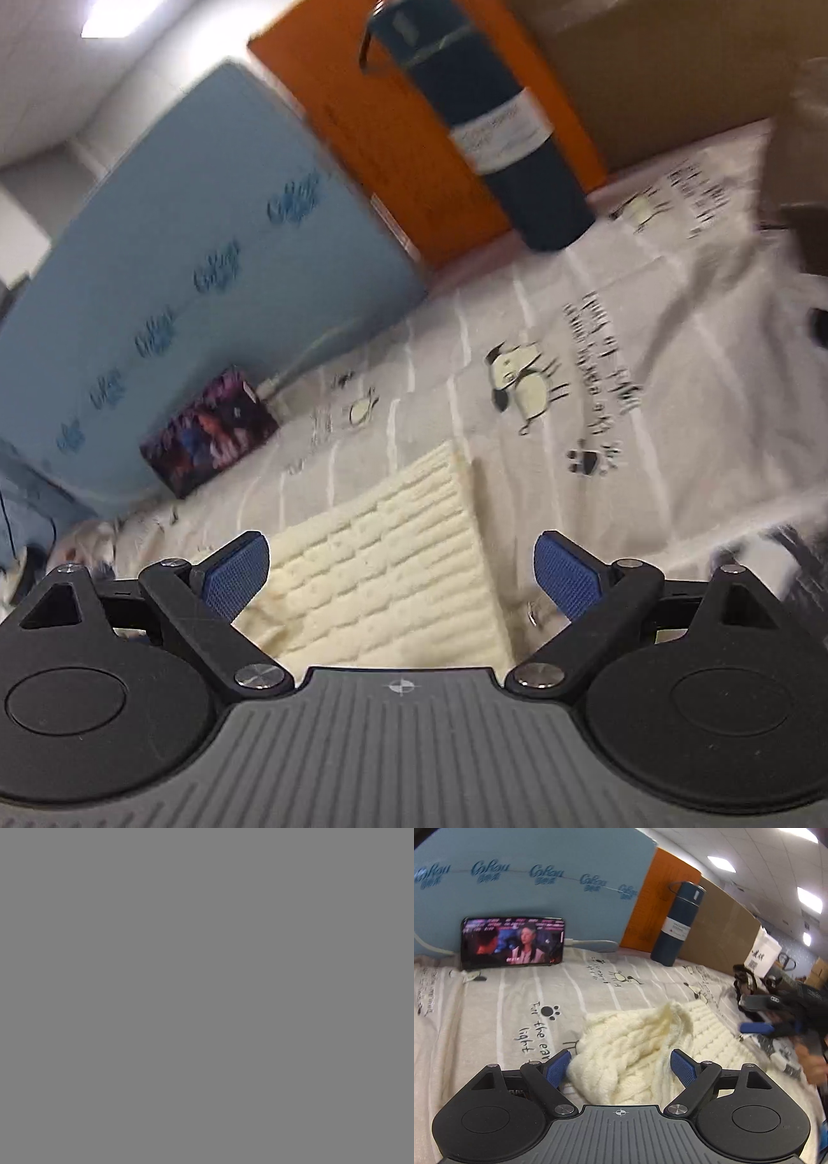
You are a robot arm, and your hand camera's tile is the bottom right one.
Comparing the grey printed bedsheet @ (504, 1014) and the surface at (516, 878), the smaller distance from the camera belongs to the grey printed bedsheet @ (504, 1014).
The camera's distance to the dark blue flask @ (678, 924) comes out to 0.42 m.
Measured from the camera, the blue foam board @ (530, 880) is 0.21 m away.
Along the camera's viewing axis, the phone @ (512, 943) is 0.23 m out.
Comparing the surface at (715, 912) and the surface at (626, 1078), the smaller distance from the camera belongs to the surface at (626, 1078).
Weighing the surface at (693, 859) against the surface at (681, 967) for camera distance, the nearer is the surface at (681, 967).
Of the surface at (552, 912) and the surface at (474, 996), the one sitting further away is the surface at (552, 912).
